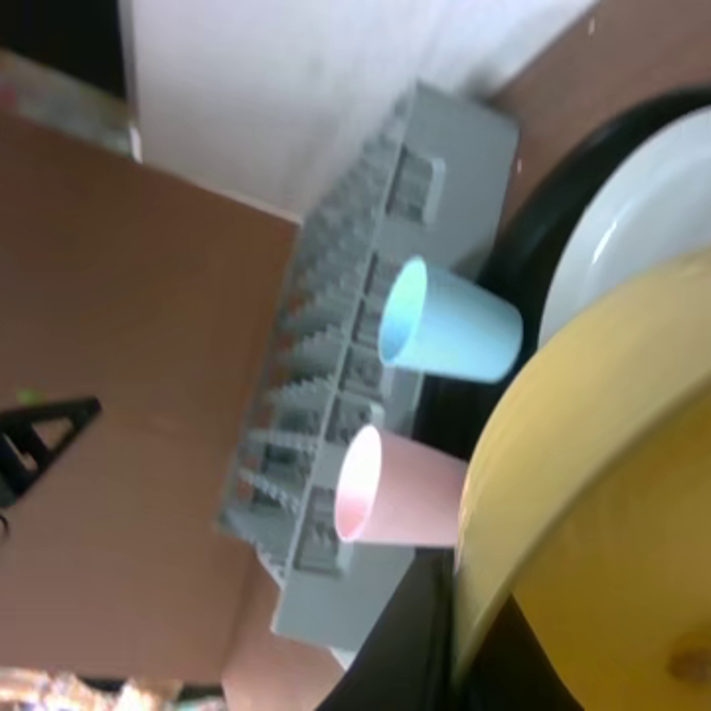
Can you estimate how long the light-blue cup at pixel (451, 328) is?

Estimated 0.104 m.

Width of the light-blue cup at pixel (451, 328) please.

0.066 m

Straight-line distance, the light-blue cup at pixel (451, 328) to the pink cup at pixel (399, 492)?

It comes to 0.108 m.

